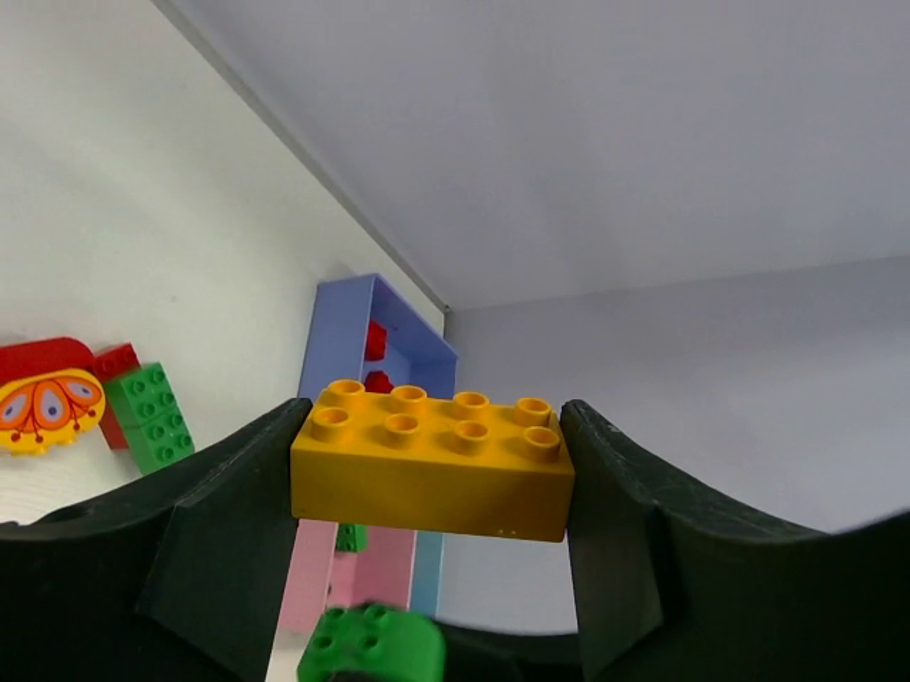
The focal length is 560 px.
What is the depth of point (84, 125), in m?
0.368
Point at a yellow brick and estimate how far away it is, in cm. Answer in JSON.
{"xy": [403, 458], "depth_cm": 11.9}
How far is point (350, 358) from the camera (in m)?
0.533
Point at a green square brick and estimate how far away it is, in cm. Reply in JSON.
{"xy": [159, 444], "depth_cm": 35.4}
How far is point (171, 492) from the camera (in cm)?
8.5
